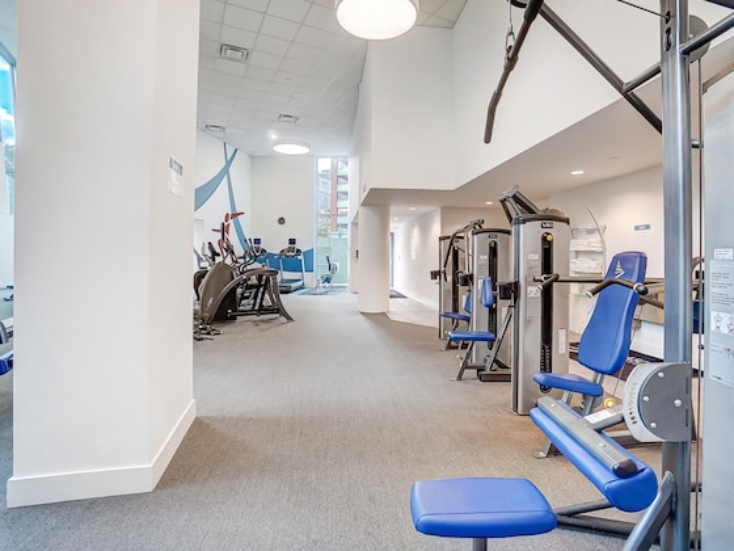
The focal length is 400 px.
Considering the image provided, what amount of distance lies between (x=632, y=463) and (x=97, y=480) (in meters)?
2.27

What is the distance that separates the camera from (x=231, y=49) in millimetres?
6456

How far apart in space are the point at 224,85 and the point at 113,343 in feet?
24.0

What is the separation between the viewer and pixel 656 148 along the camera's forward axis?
3986 millimetres

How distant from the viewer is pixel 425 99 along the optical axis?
6261 millimetres

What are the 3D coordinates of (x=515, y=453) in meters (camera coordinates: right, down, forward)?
(0.91, 1.08, 2.38)

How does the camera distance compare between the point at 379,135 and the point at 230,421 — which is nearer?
the point at 230,421

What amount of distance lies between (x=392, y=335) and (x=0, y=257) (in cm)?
550

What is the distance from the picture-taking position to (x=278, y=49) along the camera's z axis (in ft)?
21.2

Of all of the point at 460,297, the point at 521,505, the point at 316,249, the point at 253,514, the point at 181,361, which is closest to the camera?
the point at 521,505

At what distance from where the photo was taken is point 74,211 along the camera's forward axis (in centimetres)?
193

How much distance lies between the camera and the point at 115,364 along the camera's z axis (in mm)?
1979

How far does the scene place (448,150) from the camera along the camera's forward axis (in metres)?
6.26

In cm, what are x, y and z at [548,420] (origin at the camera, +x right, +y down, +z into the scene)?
(66, 53, 141)

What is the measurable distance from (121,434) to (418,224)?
1015cm

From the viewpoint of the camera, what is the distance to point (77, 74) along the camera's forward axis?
193 cm

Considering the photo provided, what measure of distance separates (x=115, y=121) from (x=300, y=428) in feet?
6.87

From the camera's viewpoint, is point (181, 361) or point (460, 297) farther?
point (460, 297)

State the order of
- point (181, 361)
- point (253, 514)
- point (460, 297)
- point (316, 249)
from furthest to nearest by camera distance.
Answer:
point (316, 249), point (460, 297), point (181, 361), point (253, 514)

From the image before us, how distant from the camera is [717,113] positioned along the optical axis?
41.9 inches

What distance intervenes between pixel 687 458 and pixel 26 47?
301 centimetres

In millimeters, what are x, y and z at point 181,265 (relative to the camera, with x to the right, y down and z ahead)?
(-1141, -61, 2511)
